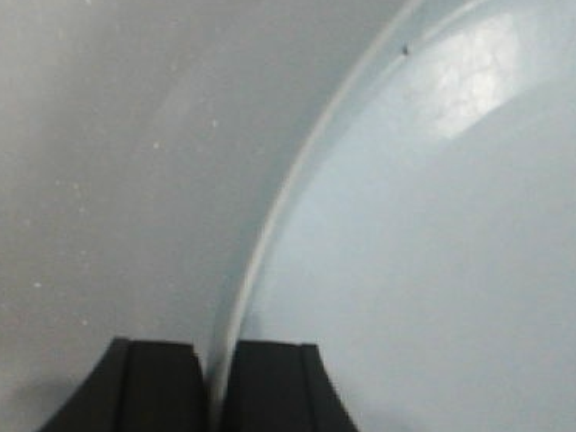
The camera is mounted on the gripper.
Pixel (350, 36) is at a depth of 0.153m.
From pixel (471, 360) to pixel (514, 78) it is 0.057m.
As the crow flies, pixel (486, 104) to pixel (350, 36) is 0.029m.
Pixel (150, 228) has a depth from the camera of 0.142m.
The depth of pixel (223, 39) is 0.144m.
